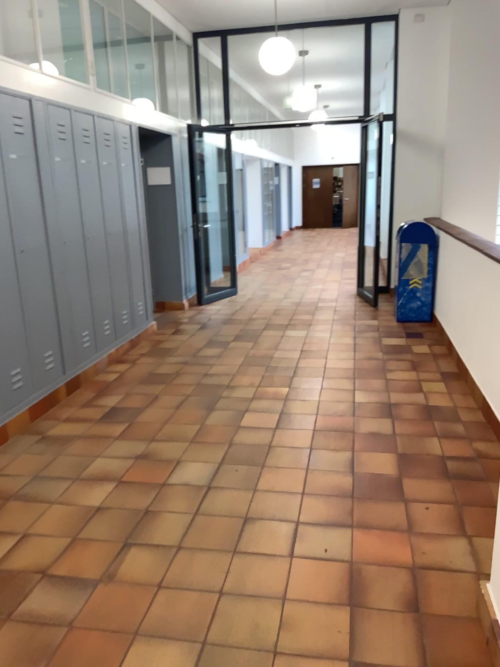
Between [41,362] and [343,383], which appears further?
[343,383]

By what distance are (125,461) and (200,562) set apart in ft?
3.44

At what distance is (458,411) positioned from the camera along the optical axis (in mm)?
3764

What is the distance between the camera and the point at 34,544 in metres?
2.47

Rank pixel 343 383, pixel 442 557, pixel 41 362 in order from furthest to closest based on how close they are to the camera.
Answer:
1. pixel 343 383
2. pixel 41 362
3. pixel 442 557

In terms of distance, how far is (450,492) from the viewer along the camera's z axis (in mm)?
2789

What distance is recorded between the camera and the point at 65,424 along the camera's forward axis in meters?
3.74

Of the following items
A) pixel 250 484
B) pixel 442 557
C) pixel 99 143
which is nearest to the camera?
pixel 442 557

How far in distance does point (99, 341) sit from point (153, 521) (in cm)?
255

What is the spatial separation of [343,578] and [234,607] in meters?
0.45

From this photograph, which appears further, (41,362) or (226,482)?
(41,362)

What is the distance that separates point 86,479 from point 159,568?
0.90 metres

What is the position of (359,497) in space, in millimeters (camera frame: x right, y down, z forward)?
(548, 850, 2770)

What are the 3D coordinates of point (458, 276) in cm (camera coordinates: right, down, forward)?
(177, -42, 472)

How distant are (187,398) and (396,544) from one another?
2098 mm

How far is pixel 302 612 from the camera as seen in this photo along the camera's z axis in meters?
2.04

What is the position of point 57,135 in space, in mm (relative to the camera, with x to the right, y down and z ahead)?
(-1401, -1393, 4082)

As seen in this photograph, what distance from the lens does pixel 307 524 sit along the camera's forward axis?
2574 millimetres

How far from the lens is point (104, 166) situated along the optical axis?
15.8ft

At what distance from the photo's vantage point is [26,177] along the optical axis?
3721 mm

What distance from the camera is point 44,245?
394 cm

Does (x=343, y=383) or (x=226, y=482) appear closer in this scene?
(x=226, y=482)

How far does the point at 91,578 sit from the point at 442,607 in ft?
4.45
